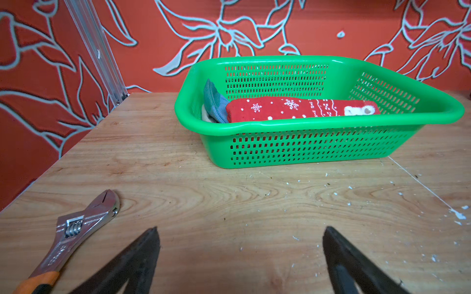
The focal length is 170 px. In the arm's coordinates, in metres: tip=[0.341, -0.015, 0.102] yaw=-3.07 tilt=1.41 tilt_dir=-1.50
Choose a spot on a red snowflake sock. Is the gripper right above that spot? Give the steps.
Red snowflake sock: at (293, 109)
Going straight down, the gripper lands at: (239, 287)
Error right in the picture ≈ 0.080 m
Error up in the picture ≈ 0.175 m
Picture right, in the arm's axes = (cos(yaw), sin(yaw)) = (cos(-3.07), sin(-3.07)) = (-0.997, -0.072)
Picture up, in the arm's axes = (-sin(yaw), cos(yaw)) = (0.072, -0.997)
Move = error right * picture right + error up * picture up = 0.080 * (-0.997, -0.072) + 0.175 * (0.072, -0.997) = (-0.067, -0.180) m
New position = tip + move = (0.341, -0.015) + (-0.067, -0.180) = (0.274, -0.195) m
Length of the move = sqrt((-0.067)^2 + (-0.180)^2) = 0.192 m
Lined up (within 0.02 m)? 0.192 >= 0.02, so no
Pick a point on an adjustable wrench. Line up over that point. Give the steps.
Adjustable wrench: at (76, 228)
Going straight down, the gripper lands at: (239, 287)
Error right in the picture ≈ -0.170 m
Error up in the picture ≈ 0.042 m
Picture right, in the arm's axes = (cos(yaw), sin(yaw)) = (cos(-3.07), sin(-3.07)) = (-0.997, -0.072)
Picture up, in the arm's axes = (-sin(yaw), cos(yaw)) = (0.072, -0.997)
Move = error right * picture right + error up * picture up = -0.170 * (-0.997, -0.072) + 0.042 * (0.072, -0.997) = (0.173, -0.030) m
New position = tip + move = (0.341, -0.015) + (0.173, -0.030) = (0.514, -0.045) m
Length of the move = sqrt(0.173^2 + (-0.030)^2) = 0.176 m
Lined up before the move (within 0.02 m)? 0.176 >= 0.02, so no
